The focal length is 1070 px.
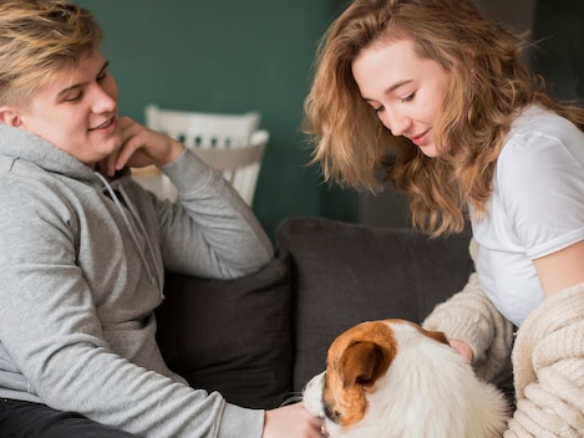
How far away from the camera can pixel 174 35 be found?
15.9ft

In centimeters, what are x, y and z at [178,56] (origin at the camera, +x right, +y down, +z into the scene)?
(-52, -74, 487)

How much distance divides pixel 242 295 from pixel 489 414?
853mm

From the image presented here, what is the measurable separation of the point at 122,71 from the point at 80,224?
2.85 metres

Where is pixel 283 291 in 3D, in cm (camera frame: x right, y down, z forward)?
(-2, 17, 253)

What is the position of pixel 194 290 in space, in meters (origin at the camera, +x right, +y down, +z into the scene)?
(-0.22, 0.17, 2.48)

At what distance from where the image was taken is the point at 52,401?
6.31ft

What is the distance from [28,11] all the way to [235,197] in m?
0.67

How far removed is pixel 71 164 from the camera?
2106 millimetres

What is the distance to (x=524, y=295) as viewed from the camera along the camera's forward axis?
209 cm

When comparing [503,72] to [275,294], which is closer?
[503,72]

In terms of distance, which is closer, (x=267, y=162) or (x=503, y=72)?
(x=503, y=72)

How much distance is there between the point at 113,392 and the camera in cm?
188

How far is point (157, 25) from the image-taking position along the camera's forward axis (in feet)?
15.8

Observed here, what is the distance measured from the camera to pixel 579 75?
16.8ft

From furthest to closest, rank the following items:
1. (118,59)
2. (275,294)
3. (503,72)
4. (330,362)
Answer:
(118,59)
(275,294)
(503,72)
(330,362)

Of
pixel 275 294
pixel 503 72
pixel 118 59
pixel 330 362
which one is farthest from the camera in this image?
pixel 118 59

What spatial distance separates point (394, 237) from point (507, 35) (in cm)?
73

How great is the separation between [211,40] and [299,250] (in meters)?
2.48

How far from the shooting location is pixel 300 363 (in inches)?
101

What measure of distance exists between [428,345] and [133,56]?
3.37 meters

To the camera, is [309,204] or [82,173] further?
[309,204]

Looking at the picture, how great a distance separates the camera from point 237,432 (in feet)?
6.21
